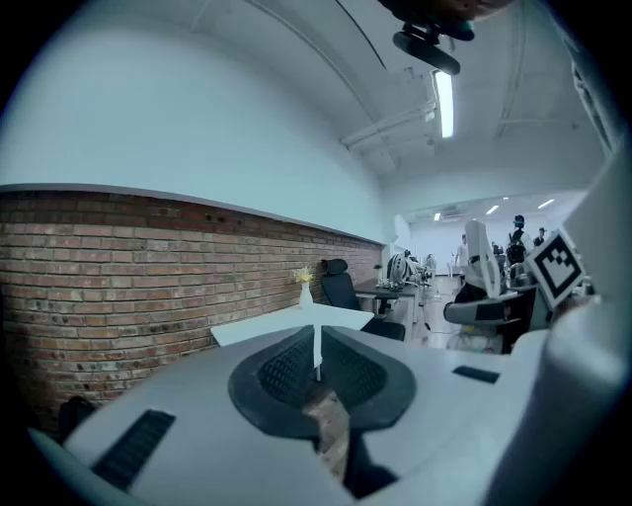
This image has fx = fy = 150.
At which pixel can you see a white table, and how far away, in centimeters? -> x=297, y=320, 87.8 centimetres
What distance separates the small vase from the camera? I need it in centimeters. Number only. -> 110.1
